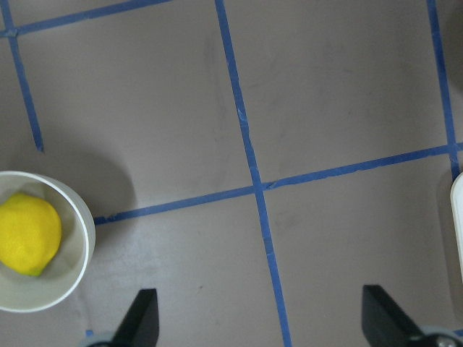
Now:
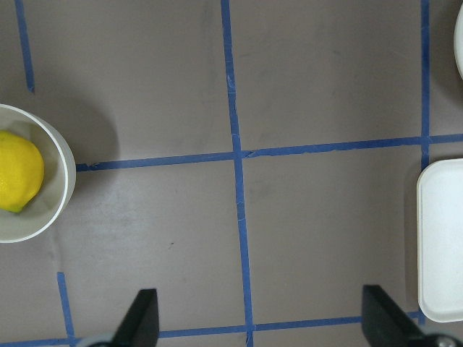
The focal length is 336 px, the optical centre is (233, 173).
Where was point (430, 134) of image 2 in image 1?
[457, 141]
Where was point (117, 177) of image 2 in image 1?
[137, 226]
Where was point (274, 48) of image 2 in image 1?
[282, 74]
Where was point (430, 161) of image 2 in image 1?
[460, 169]
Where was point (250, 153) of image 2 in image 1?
[271, 184]
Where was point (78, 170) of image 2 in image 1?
[97, 224]
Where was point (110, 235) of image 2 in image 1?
[136, 286]
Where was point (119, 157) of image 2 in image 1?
[136, 206]
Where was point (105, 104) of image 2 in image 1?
[116, 153]
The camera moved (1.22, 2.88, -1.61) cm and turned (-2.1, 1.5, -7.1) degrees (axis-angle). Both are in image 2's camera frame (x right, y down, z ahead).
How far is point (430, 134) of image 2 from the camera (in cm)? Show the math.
In image 1: (457, 141)
Lens distortion: small
With the camera's turn undone = (457, 141) rotated by (2.1, -1.5, 7.1) degrees = (448, 156)
Disparity in y = 156 - 134 = 22 px
Pixels from centre = 156 - 173 = -17 px
Depth = (focal length × move down - pixels from centre × move ahead) / disparity = (336 × 2.88 - (-17) × (-1.61)) / 22 = (967.68 - 27.37) / 22 = 940.31 / 22 = 42.7 cm
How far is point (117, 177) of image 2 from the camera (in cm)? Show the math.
In image 1: (137, 226)
Lens distortion: small
With the camera's turn undone = (137, 226) rotated by (2.1, -1.5, 7.1) degrees = (123, 201)
Disparity in y = 201 - 177 = 24 px
Pixels from centre = 201 - 173 = 28 px
Depth = (focal length × move down - pixels from centre × move ahead) / disparity = (336 × 2.88 - 28 × (-1.61)) / 24 = (967.68 - (-45.08)) / 24 = 1012.76 / 24 = 42.2 cm
